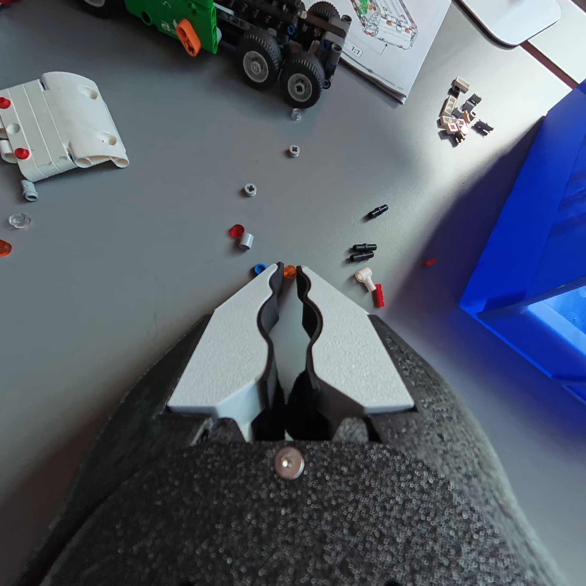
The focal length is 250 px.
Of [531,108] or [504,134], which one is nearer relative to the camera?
[504,134]

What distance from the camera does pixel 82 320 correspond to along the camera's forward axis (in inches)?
4.89

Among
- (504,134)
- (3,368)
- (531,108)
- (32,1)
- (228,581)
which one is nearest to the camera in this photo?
(228,581)

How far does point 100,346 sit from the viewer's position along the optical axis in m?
0.123

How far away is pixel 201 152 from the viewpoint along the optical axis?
0.161 meters

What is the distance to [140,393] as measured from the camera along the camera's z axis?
2.64 inches

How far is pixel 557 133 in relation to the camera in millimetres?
207

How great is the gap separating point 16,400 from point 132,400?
9.6 centimetres

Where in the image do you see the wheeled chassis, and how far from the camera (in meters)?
[279, 57], 0.165 meters

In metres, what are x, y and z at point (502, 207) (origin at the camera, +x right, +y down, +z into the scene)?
(0.182, -0.074, 0.213)

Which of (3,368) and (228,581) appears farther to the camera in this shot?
(3,368)

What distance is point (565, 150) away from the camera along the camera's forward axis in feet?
0.593

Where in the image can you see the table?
[158,285]

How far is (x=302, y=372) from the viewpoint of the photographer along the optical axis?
14.2cm

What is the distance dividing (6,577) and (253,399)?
0.445 ft

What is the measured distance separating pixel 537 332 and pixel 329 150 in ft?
0.568

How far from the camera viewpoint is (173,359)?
0.077 m

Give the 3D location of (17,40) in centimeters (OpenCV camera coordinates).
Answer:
(-16.8, -15.4, 15.0)

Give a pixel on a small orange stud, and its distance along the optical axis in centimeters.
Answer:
(289, 271), 15.3 centimeters

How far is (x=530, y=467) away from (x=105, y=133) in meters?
0.332
